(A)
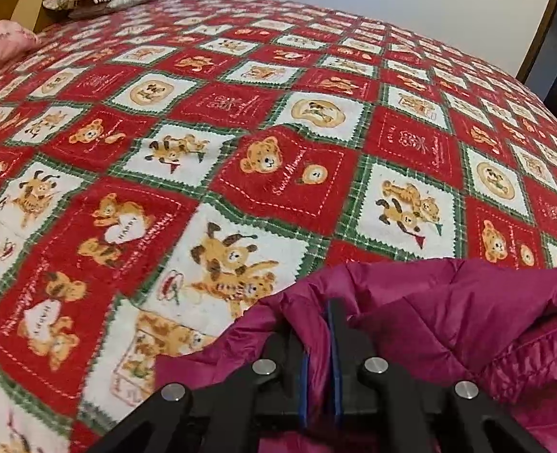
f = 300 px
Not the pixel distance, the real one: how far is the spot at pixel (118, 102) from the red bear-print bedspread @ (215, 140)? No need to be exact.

around 6 inches

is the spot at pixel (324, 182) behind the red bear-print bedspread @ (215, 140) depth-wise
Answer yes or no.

no

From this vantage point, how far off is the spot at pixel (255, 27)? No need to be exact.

around 19 inches

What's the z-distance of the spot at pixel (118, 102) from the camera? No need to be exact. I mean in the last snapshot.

around 10 inches

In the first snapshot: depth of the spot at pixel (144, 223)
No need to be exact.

around 7 inches

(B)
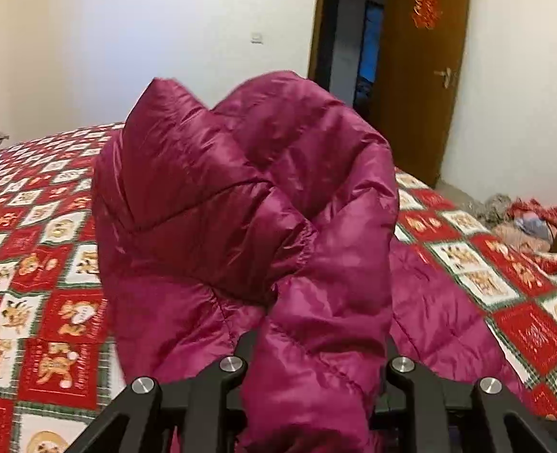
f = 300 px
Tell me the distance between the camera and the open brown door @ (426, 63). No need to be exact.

around 70 inches

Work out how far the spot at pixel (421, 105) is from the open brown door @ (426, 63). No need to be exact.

around 14 inches

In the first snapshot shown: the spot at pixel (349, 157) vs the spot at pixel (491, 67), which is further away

the spot at pixel (491, 67)

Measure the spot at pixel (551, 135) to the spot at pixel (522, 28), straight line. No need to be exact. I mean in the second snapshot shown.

around 28 inches

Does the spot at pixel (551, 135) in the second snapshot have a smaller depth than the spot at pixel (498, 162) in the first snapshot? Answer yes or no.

no

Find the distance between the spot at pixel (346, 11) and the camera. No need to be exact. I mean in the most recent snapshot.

around 123 inches

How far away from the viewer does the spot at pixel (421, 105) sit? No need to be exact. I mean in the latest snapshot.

around 77 inches

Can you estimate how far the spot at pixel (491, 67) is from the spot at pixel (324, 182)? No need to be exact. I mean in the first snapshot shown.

around 39 inches

